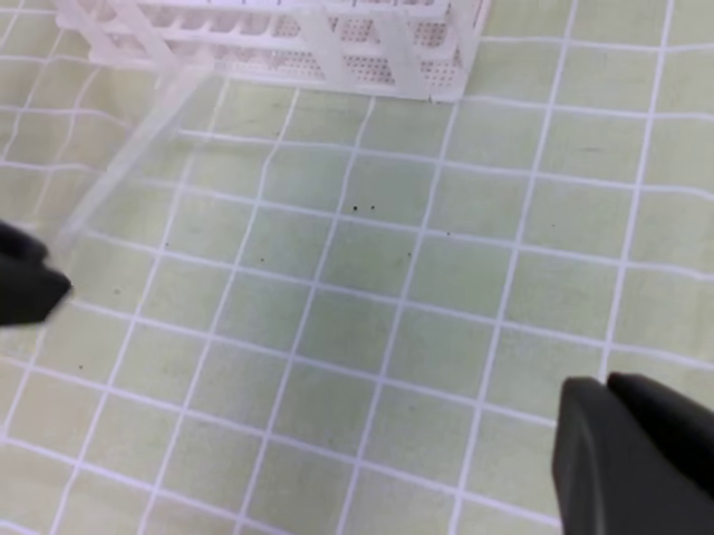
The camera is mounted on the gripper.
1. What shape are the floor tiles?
The tiles are rectangular, roughly square.
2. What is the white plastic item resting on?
The white plastic item is resting on a pale green tiled surface.
3. How far off is the white test tube holder at (279, 39) from whoever took this picture? Answer in a sentence.
In this image, the depth of the white test tube holder at (279, 39) is roughly 14.3 inches.
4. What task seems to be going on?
A gripper seems to be moving a translucent strip or tube near a white plastic rack or basket.
